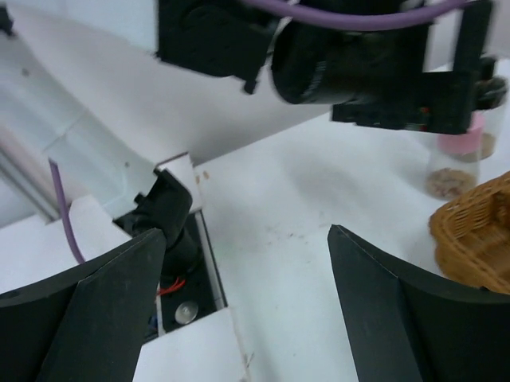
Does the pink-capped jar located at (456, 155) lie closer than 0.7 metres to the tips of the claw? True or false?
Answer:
True
